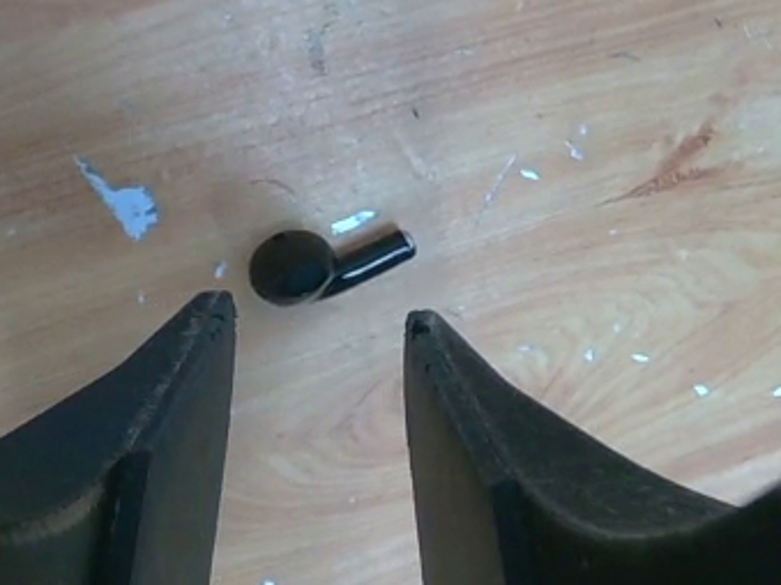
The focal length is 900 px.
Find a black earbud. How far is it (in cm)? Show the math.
Location: (293, 266)
Endpoints: (249, 268), (390, 268)
Apparent size = 390 - 249 = 141 px
Actual size ≈ 2.7 cm
Distance from the camera = focal length · actual size / apparent size = 900 · 2.7 / 141 = 17.2 cm
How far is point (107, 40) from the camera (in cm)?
14.8
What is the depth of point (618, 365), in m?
0.20
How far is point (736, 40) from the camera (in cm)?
18.8
